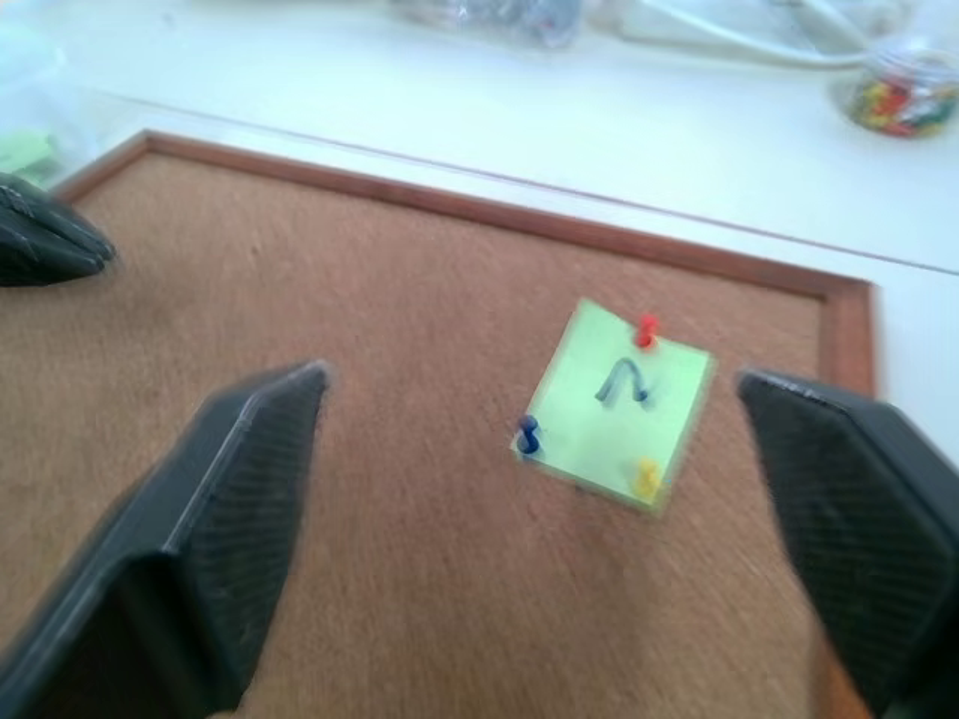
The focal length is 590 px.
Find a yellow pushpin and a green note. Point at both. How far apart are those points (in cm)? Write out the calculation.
Yellow pushpin: pixel (648, 480), depth ≈ 19.2 cm
Green note: pixel (597, 442), depth ≈ 20.3 cm
Gap in the image plane ≈ 1.8 cm
Depth gap = 20.3 - 19.2 = 1.1 cm
Total distance = √(gap in the image plane² + depth gap²) = √(1.8² + 1.1²) = 2.1 cm
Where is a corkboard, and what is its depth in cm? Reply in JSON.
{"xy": [460, 584], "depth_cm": 17.2}
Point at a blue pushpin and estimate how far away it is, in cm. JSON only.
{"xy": [528, 445], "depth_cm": 20.2}
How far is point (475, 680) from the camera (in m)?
0.155
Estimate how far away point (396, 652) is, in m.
0.161
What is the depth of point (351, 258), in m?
0.278
